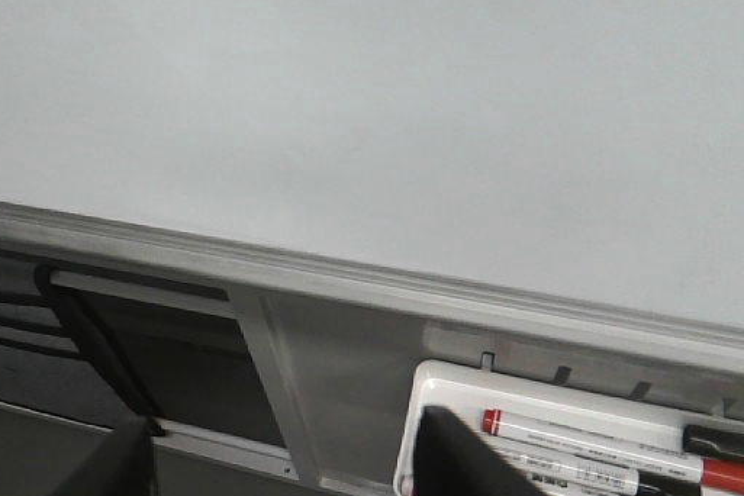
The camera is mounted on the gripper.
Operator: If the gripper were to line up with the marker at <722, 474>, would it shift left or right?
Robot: Right.
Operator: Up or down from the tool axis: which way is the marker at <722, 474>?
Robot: Down.
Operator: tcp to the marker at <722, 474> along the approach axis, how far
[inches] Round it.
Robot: 8in.
